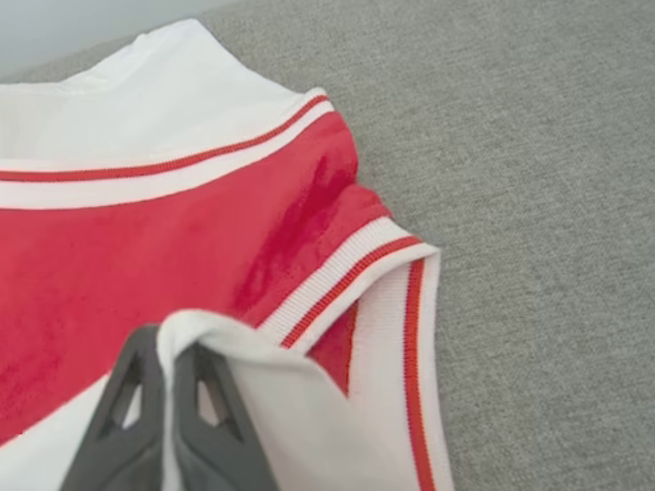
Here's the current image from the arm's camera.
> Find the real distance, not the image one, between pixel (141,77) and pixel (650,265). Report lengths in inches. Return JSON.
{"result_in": 8}
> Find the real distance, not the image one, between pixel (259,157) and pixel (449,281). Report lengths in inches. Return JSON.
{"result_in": 3}
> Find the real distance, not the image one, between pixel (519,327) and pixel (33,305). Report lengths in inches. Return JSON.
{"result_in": 5}
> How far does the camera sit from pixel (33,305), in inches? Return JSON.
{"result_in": 7}
